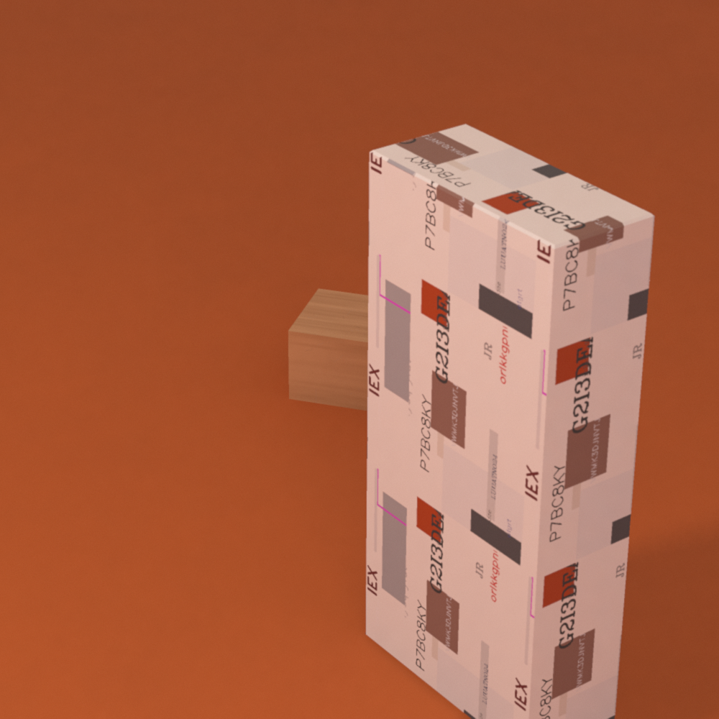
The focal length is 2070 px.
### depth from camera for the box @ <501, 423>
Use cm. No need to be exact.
I'd estimate 63 centimeters.

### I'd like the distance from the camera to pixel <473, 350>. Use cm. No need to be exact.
Roughly 63 centimeters from the viewpoint.

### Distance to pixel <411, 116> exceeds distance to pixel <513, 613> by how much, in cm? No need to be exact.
52 centimeters, approximately.

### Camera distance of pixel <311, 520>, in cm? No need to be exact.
Its depth is about 80 centimeters.

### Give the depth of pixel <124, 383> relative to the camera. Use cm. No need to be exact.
Its depth is about 90 centimeters.

